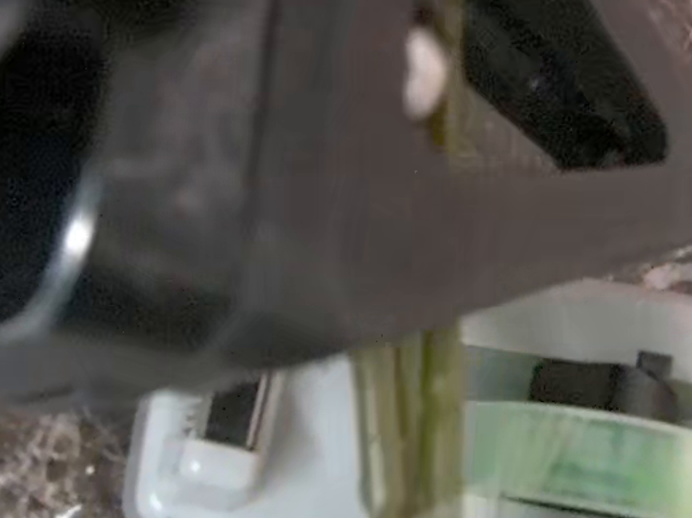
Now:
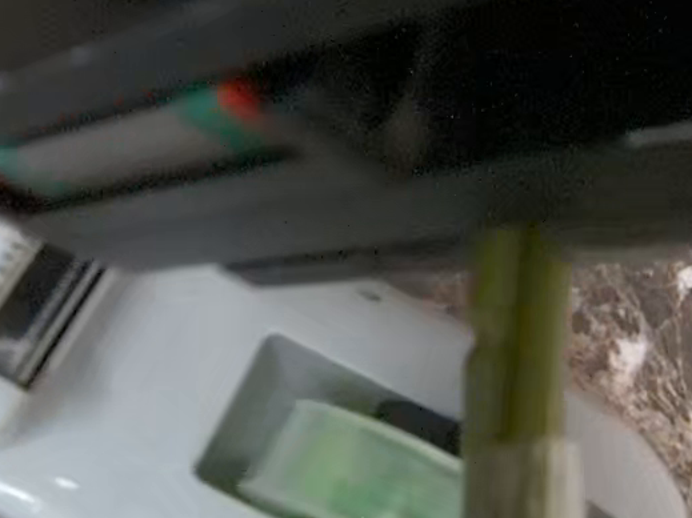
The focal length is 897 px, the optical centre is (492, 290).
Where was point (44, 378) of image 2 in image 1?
moved
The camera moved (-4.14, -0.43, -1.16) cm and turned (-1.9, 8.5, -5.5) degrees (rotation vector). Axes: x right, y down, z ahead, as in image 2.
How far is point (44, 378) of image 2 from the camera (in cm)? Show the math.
Match in image 1: it moved, so can't triangulate
Depth by eye ≈ 11.6 cm
